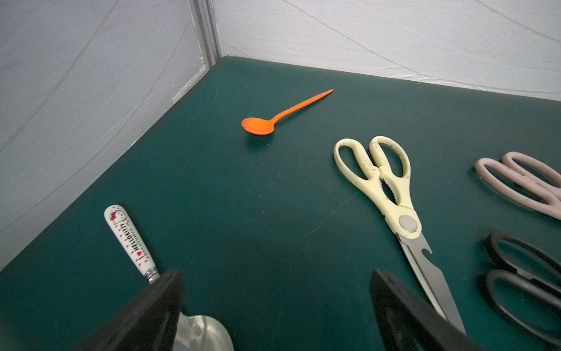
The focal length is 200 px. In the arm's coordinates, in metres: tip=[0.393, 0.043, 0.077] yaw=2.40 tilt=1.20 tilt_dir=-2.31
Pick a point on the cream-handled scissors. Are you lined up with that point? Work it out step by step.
Cream-handled scissors: at (400, 215)
Going straight down, the gripper lands at: (279, 308)
Offset right in the picture: about 0.112 m
Offset up in the picture: about 0.064 m
Picture right, in the arm's axes = (cos(yaw), sin(yaw)) = (cos(2.40), sin(2.40)) = (-0.737, 0.675)
Picture up, in the arm's axes = (-sin(yaw), cos(yaw)) = (-0.675, -0.737)
Move = offset right * picture right + offset up * picture up = 0.112 * (-0.737, 0.675) + 0.064 * (-0.675, -0.737) = (-0.126, 0.028) m
New position = tip + move = (0.393, 0.043) + (-0.126, 0.028) = (0.267, 0.071) m
Length of the move = sqrt((-0.126)^2 + 0.028^2) = 0.129 m
Lined up (within 0.02 m)? 0.129 >= 0.02, so no
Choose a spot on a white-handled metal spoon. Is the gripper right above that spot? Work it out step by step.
White-handled metal spoon: at (201, 327)
Going straight down, the gripper lands at: (279, 308)
Offset right in the picture: about -0.049 m
Offset up in the picture: about -0.012 m
Picture right, in the arm's axes = (cos(yaw), sin(yaw)) = (cos(2.40), sin(2.40)) = (-0.737, 0.675)
Picture up, in the arm's axes = (-sin(yaw), cos(yaw)) = (-0.675, -0.737)
Move = offset right * picture right + offset up * picture up = -0.049 * (-0.737, 0.675) + (-0.012) * (-0.675, -0.737) = (0.044, -0.024) m
New position = tip + move = (0.393, 0.043) + (0.044, -0.024) = (0.437, 0.019) m
Length of the move = sqrt(0.044^2 + (-0.024)^2) = 0.050 m
Lined up (within 0.02 m)? 0.050 >= 0.02, so no
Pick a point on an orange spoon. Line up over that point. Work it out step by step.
Orange spoon: at (258, 126)
Going straight down, the gripper lands at: (279, 308)
Offset right in the picture: about -0.025 m
Offset up in the picture: about 0.187 m
Picture right, in the arm's axes = (cos(yaw), sin(yaw)) = (cos(2.40), sin(2.40)) = (-0.737, 0.675)
Picture up, in the arm's axes = (-sin(yaw), cos(yaw)) = (-0.675, -0.737)
Move = offset right * picture right + offset up * picture up = -0.025 * (-0.737, 0.675) + 0.187 * (-0.675, -0.737) = (-0.108, -0.155) m
New position = tip + move = (0.393, 0.043) + (-0.108, -0.155) = (0.285, -0.112) m
Length of the move = sqrt((-0.108)^2 + (-0.155)^2) = 0.189 m
Lined up before moving (within 0.02 m)? 0.189 >= 0.02, so no
